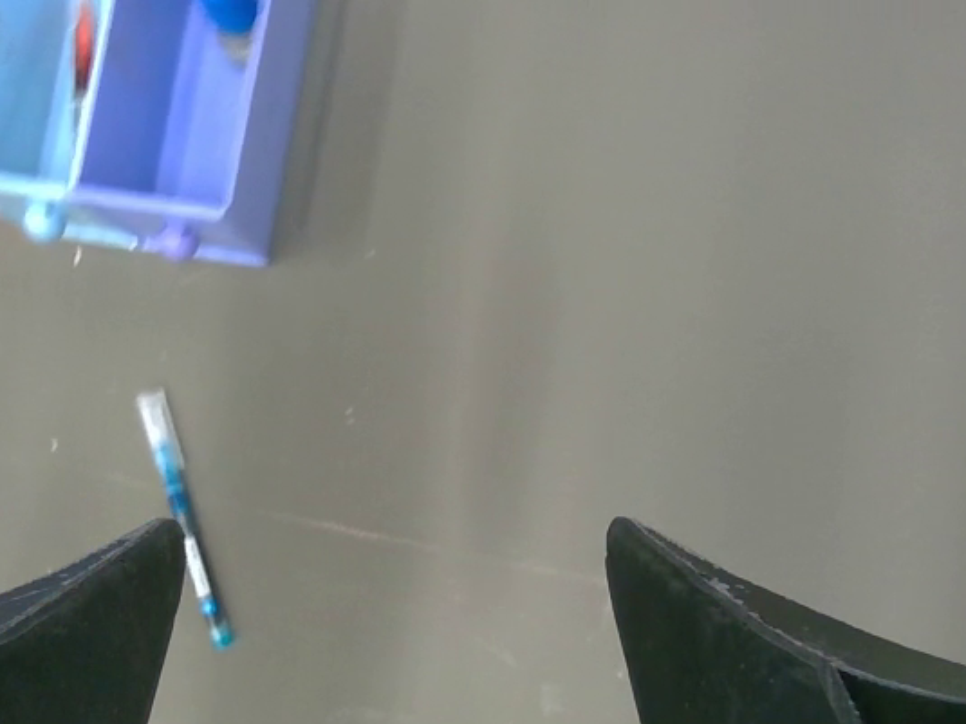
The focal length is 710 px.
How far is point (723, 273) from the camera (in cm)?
35.3
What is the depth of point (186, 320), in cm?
38.6
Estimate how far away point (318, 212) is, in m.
0.380
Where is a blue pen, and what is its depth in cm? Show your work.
Location: (152, 401)
Edges: (149, 392), (225, 647)
Size in pixels = √((225 − 149)² + (647 − 392)²) = 266 px
Real size ≈ 14.3 cm
Depth = focal length × real size / size in pixels = 710 × 14.3 / 266 = 38.2 cm
